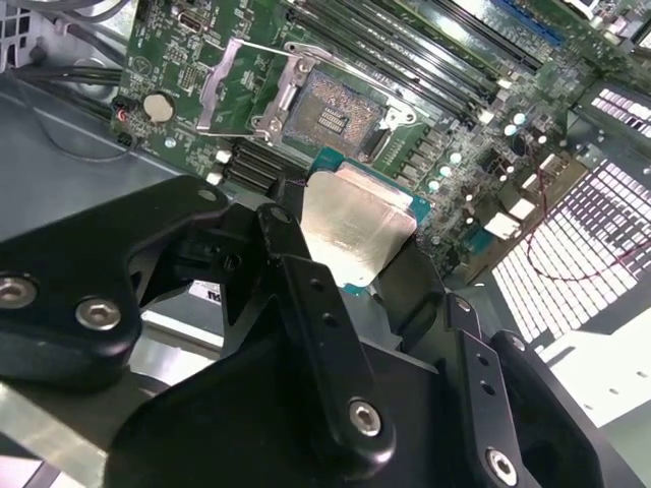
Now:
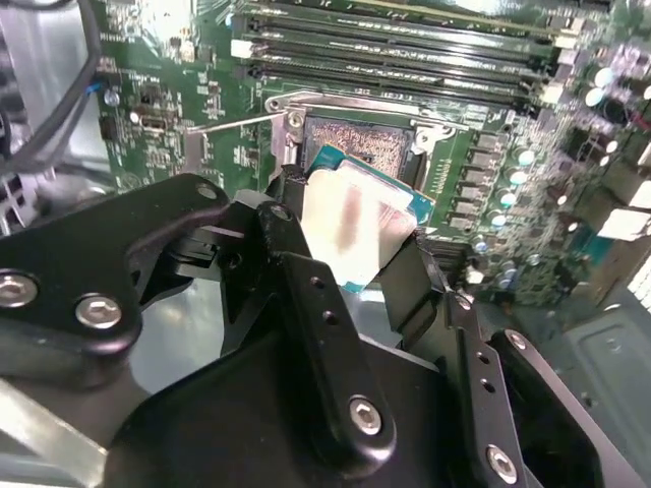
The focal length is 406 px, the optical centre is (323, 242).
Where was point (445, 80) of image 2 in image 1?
[420, 80]
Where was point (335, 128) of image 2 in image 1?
[331, 85]
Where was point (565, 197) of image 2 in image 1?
[471, 196]
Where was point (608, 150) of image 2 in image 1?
[507, 171]
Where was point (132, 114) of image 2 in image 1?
[174, 7]
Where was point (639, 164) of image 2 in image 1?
[522, 187]
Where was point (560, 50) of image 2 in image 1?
[500, 89]
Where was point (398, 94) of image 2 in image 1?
[385, 76]
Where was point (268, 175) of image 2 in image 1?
[263, 103]
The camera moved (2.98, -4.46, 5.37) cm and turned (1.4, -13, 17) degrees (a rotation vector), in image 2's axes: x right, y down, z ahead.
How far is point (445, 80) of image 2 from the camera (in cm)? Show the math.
In image 1: (420, 80)
Lens distortion: small
Without the rotation = (420, 80) rotated by (-1.4, 13, -17) degrees = (466, 44)
Parallax in y = 44 - 80 = -36 px
Pixels from centre = 44 - 242 = -198 px
Depth = (focal length * move down - pixels from centre * move ahead) / parallax = (406 * (-4.46) - (-198) * 5.37) / (-36) = (-1810.76 - (-1063.26)) / (-36) = -747.5 / (-36) = 20.8 cm
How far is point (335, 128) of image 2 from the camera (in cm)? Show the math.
In image 1: (331, 85)
Lens distortion: small
Without the rotation = (331, 85) rotated by (-1.4, 13, -17) degrees = (377, 84)
Parallax in y = 84 - 128 = -44 px
Pixels from centre = 84 - 242 = -158 px
Depth = (focal length * move down - pixels from centre * move ahead) / parallax = (406 * (-4.46) - (-158) * 5.37) / (-44) = (-1810.76 - (-848.46)) / (-44) = -962.3 / (-44) = 21.9 cm
